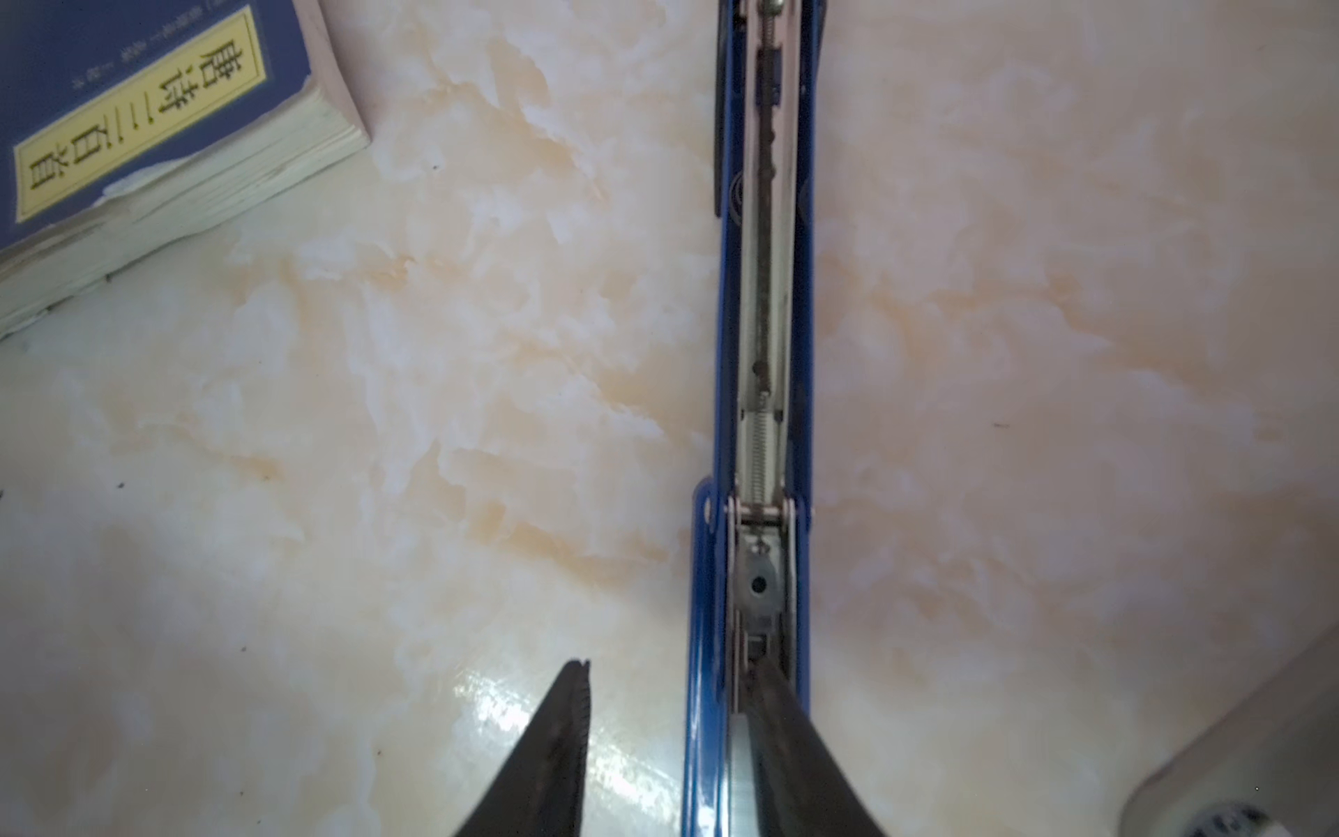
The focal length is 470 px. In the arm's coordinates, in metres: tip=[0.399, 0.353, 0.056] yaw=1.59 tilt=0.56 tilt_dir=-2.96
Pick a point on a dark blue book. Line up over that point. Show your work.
Dark blue book: at (145, 109)
Where the gripper would land: (675, 615)
Gap right in the image: about -0.162 m
Gap up in the image: about 0.145 m
Image right, in the arm's axes = (cos(yaw), sin(yaw)) = (cos(1.59), sin(1.59)) = (-0.019, 1.000)
Image up, in the arm's axes = (-sin(yaw), cos(yaw)) = (-1.000, -0.019)
Move = gap right * image right + gap up * image up = -0.162 * (-0.019, 1.000) + 0.145 * (-1.000, -0.019) = (-0.142, -0.165) m
Target = tip + move = (0.399, 0.353) + (-0.142, -0.165) = (0.257, 0.188) m
Length of the move = sqrt((-0.142)^2 + (-0.165)^2) = 0.218 m
Already lined up (within 0.02 m)? 0.218 >= 0.02, so no
